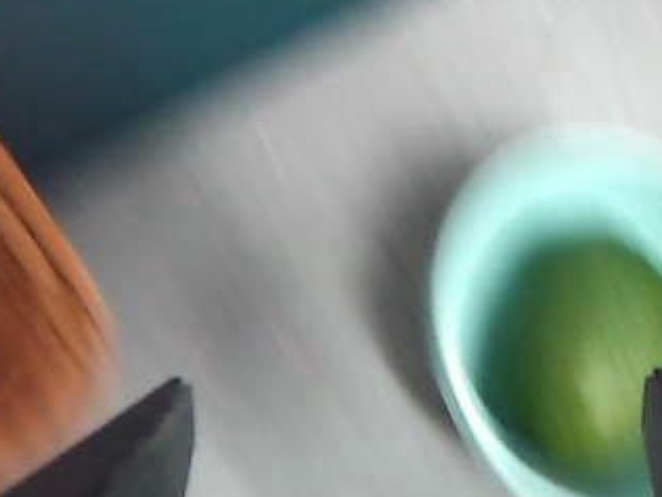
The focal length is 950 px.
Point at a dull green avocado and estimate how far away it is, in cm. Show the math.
Location: (585, 323)
Edge pixels: (549, 460), (610, 240)
Size in pixels = √((610 - 549)² + (460 - 240)²) = 228 px
Physical size ≈ 7.2 cm
Depth = focal length × physical size / size in pixels = 950 × 7.2 / 228 = 30.0 cm
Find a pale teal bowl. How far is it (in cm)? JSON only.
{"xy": [570, 181], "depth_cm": 31.8}
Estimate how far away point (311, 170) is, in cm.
33.4
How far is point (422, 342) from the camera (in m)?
0.323
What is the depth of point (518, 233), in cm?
32.1
